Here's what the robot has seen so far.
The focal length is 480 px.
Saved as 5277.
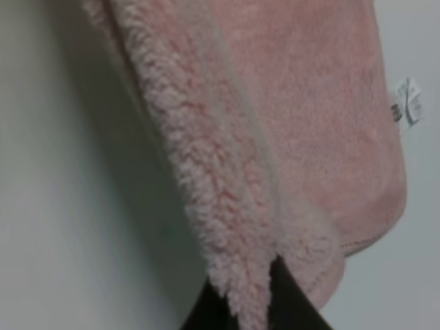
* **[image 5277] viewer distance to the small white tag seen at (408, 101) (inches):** 12
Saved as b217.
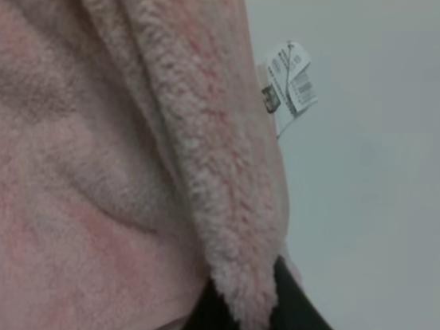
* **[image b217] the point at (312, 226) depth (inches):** 8
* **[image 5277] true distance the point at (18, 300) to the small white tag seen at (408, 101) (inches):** 10
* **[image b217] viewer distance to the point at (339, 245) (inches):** 8
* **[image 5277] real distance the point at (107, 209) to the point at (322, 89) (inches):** 6
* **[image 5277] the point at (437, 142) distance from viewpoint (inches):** 13
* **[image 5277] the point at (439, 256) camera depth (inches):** 13
